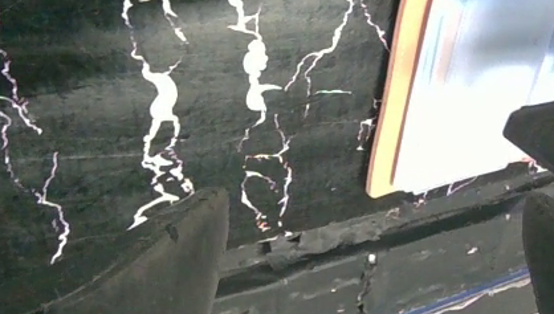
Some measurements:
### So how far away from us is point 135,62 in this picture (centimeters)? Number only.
19.3

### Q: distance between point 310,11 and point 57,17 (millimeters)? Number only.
80

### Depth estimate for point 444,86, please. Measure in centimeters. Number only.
23.5

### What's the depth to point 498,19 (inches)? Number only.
8.9

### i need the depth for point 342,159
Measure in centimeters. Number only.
25.2

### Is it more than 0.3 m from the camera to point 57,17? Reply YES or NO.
NO

